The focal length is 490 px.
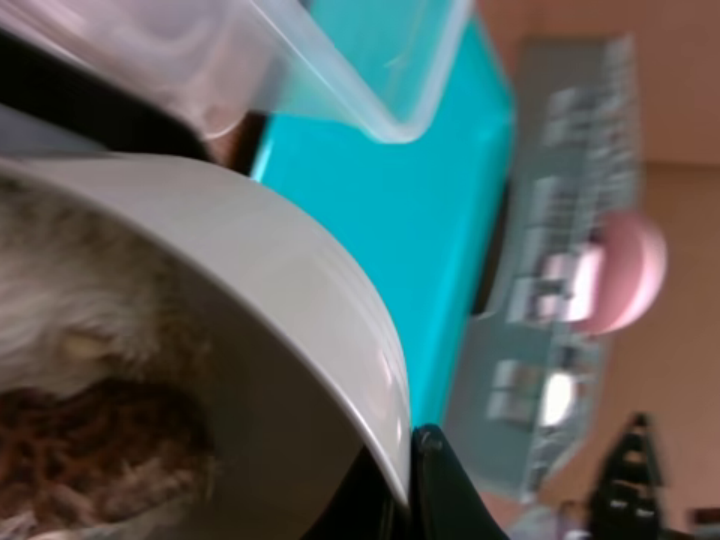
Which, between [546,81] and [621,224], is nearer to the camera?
[546,81]

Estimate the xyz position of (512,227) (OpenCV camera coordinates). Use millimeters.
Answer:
(158, -44, 493)

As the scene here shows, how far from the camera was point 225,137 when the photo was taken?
0.726ft

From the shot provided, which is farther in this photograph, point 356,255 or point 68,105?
point 356,255

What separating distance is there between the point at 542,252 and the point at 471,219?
0.079 meters

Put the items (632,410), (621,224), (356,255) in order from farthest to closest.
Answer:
(632,410)
(621,224)
(356,255)

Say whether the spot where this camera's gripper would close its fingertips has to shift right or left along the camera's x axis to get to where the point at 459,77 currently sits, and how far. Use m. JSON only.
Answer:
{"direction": "right", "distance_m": 0.076}

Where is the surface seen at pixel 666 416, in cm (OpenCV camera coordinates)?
(60.7, 29.0, 90.4)

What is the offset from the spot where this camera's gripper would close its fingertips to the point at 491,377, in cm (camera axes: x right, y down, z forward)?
(12.4, 7.4, 38.7)

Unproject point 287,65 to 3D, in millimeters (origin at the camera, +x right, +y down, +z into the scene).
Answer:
(-18, -51, 124)

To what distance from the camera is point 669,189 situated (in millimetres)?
987

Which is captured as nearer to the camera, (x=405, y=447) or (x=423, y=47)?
(x=405, y=447)

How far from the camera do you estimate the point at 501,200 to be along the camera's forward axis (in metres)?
0.499

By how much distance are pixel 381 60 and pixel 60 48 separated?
9.7 centimetres

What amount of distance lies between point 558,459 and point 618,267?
0.888 feet

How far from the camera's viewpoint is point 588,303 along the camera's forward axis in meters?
0.606

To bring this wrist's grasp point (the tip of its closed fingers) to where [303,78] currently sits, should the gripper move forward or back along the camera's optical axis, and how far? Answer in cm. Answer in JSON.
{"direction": "forward", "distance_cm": 3.3}

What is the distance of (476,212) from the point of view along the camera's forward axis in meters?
0.478

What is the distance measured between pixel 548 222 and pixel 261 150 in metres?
0.339

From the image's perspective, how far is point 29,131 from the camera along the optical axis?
15.8 centimetres

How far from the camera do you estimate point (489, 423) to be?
47.6 cm

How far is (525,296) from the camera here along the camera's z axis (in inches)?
18.79

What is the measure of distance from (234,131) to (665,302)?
1005 millimetres

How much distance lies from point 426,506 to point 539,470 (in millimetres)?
511

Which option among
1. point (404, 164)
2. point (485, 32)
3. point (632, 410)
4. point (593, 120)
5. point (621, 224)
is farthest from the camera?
point (632, 410)

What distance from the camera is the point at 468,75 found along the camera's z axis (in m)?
0.416

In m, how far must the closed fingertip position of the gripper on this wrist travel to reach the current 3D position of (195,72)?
0.172
